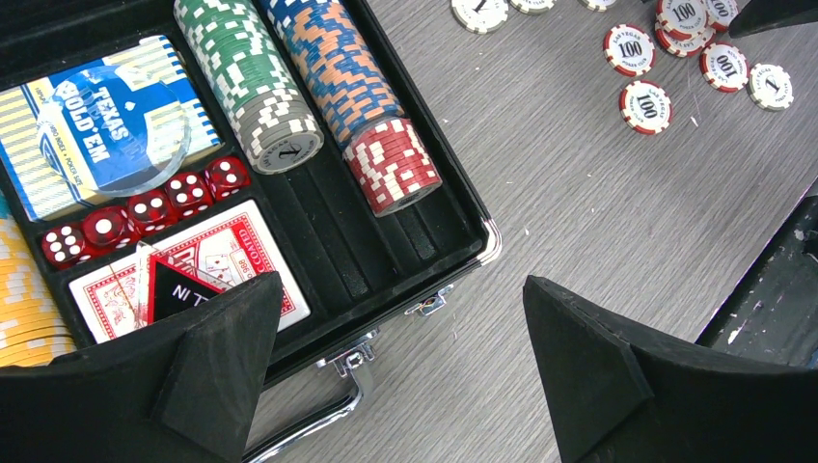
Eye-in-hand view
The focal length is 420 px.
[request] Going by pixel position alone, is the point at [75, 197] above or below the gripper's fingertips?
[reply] above
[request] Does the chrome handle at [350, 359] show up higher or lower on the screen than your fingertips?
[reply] lower
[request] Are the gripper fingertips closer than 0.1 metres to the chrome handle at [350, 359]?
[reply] yes
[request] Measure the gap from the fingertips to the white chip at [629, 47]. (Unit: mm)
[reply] about 265 millimetres
